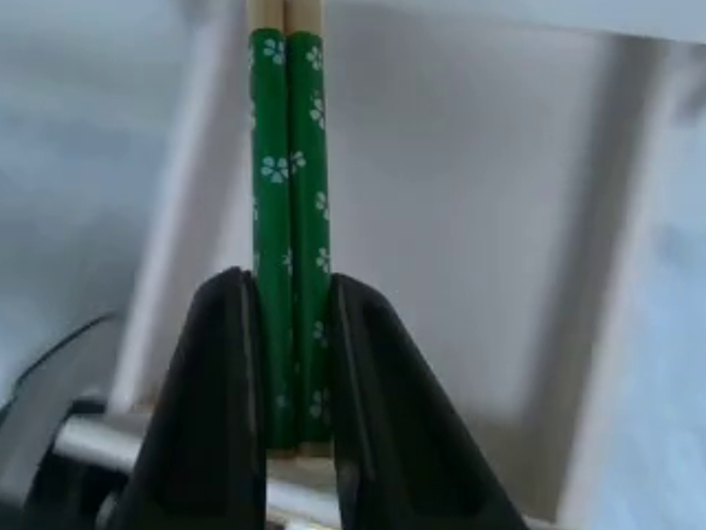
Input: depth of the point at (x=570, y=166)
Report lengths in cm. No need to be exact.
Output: 67 cm from the camera.
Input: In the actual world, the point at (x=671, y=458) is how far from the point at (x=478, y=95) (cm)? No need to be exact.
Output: I get 60 cm.
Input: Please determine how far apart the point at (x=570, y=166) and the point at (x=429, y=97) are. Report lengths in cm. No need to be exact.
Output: Estimated: 14 cm.
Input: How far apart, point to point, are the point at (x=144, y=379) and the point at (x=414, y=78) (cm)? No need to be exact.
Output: Roughly 37 cm.
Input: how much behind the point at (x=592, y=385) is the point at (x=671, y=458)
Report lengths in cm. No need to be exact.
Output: It's 48 cm farther away.
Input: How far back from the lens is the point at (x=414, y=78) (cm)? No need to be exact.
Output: 69 cm.
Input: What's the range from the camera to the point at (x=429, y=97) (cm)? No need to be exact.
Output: Roughly 68 cm from the viewpoint.
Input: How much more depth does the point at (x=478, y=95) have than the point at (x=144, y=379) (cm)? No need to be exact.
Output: 12 cm behind.
